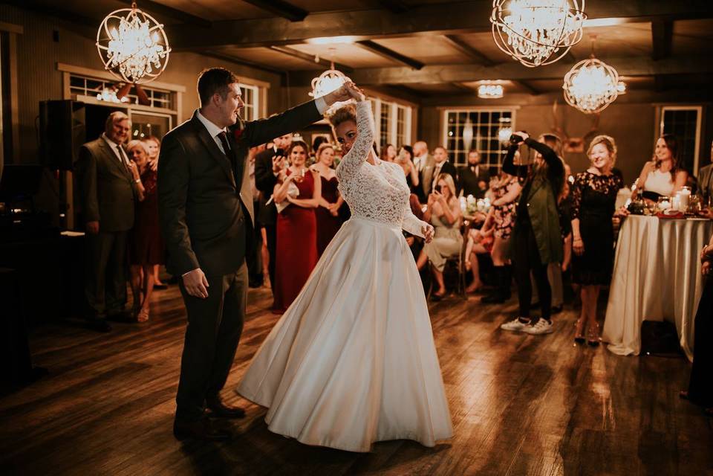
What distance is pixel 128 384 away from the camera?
3762 mm

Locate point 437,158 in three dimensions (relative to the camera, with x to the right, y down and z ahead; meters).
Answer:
(1.17, -1.15, 9.45)

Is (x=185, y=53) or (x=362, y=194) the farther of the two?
(x=185, y=53)

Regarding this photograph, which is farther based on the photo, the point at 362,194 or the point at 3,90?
the point at 3,90

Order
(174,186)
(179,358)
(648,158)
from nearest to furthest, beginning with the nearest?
(174,186) → (179,358) → (648,158)

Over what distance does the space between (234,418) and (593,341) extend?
297 centimetres

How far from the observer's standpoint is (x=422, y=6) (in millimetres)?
6934

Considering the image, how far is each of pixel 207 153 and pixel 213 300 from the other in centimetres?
64

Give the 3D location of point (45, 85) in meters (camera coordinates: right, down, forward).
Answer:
(-3.38, -1.66, 7.05)

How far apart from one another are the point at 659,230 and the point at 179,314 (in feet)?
12.8

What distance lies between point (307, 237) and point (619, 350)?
8.80 feet

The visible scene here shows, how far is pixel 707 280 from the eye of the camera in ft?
11.6

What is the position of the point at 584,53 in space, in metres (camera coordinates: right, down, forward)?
(3.40, -2.76, 9.69)

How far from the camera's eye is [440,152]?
30.4 ft

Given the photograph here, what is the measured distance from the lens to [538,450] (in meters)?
2.97

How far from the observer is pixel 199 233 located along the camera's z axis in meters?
2.80

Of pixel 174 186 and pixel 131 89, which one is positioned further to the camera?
pixel 131 89

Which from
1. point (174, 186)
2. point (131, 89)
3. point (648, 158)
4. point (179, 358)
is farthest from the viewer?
point (648, 158)

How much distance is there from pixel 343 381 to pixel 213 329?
2.05ft

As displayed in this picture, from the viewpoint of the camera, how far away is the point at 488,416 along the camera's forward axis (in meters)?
3.39

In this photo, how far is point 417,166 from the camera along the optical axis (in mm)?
9906

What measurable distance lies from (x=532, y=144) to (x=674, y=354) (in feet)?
6.08

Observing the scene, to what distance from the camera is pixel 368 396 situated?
2.77m
